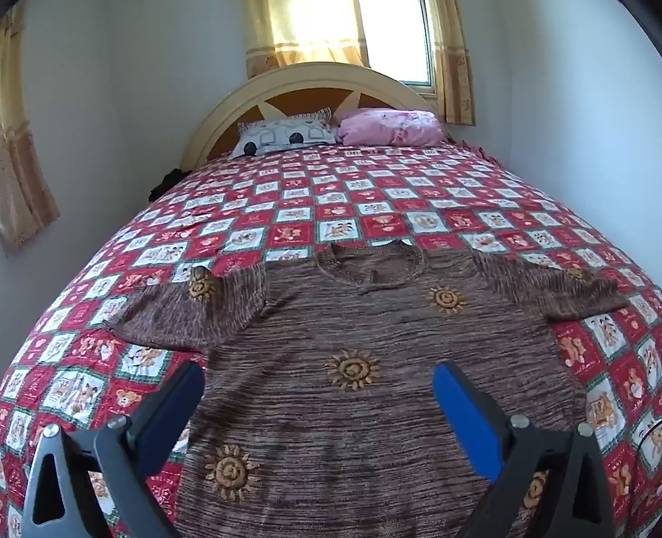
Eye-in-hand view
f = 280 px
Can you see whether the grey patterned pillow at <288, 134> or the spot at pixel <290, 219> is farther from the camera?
The grey patterned pillow at <288, 134>.
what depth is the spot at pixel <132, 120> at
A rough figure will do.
146 cm.
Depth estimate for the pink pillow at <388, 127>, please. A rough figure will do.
131 cm.
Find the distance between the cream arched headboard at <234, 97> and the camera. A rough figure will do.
148 cm.
